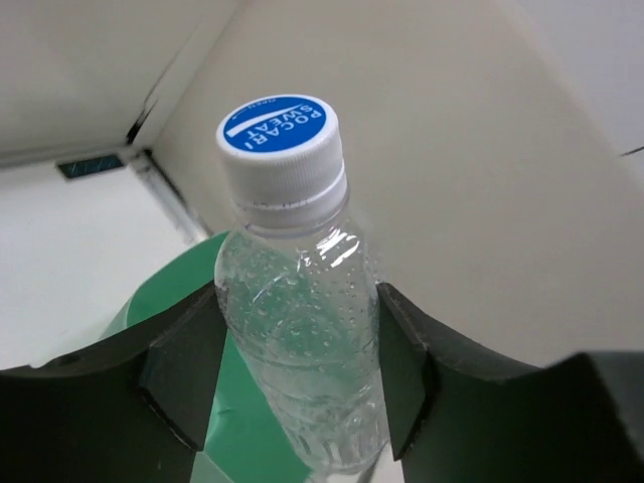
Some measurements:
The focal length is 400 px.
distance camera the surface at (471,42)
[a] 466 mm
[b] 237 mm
[a] 466 mm
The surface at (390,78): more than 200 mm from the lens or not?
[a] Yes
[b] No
[a] Yes
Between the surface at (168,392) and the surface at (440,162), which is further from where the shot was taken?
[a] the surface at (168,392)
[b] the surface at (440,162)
[b] the surface at (440,162)
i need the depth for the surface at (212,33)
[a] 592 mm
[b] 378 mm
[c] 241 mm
[a] 592 mm
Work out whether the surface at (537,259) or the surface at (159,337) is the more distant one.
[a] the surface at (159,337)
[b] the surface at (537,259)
[b] the surface at (537,259)
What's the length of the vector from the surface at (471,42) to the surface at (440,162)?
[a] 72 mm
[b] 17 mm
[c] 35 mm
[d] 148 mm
[d] 148 mm
